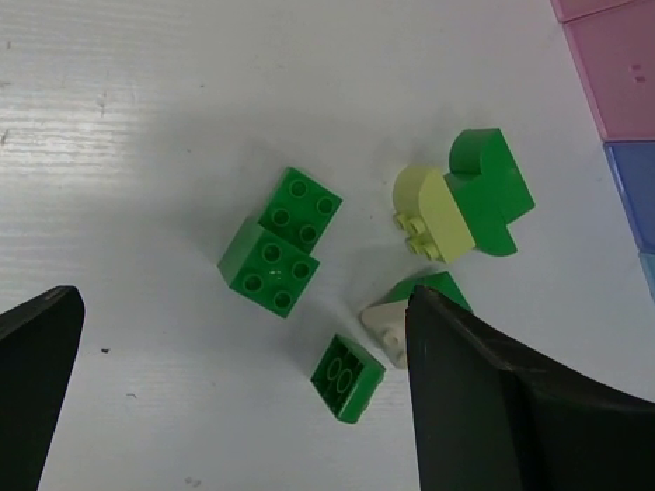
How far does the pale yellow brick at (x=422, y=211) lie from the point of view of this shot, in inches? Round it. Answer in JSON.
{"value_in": 11}

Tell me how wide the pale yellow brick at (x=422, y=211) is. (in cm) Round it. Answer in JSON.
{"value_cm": 3}

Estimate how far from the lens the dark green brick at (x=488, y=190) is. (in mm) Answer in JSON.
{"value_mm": 281}

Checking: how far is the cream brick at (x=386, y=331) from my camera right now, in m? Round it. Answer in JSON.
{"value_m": 0.29}

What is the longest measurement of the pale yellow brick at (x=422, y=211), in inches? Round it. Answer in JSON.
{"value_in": 2}

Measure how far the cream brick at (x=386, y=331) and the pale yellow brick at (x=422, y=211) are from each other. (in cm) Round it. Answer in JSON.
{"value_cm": 7}

